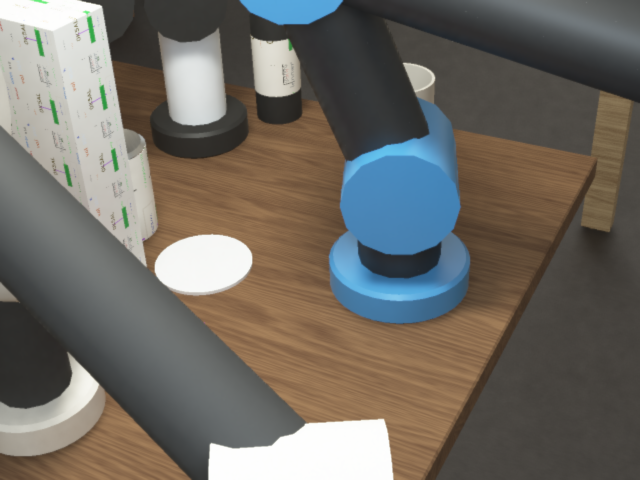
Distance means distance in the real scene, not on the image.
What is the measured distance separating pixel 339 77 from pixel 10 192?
33.7cm

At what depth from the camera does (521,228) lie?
3.377 ft

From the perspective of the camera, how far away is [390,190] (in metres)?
0.832

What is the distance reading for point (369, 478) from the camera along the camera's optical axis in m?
0.472

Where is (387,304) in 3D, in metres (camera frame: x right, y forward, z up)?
(0.063, 0.890, -0.060)

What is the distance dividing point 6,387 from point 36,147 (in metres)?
0.221

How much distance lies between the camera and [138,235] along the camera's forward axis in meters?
0.936

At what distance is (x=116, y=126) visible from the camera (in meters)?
0.864

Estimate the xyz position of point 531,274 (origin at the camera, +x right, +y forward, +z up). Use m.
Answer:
(0.212, 0.962, -0.035)

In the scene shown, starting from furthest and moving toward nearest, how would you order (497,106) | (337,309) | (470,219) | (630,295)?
(497,106) → (630,295) → (470,219) → (337,309)

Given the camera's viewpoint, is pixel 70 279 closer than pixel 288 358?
Yes

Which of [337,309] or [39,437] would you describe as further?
[337,309]

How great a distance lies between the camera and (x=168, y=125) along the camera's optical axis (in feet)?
3.864

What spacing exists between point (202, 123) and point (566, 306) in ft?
3.558

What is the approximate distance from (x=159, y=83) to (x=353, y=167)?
60.3 cm

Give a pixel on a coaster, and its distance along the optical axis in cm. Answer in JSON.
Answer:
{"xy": [203, 264], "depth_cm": 98.9}

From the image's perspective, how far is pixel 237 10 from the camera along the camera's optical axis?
3422 mm

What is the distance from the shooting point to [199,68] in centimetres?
113.5
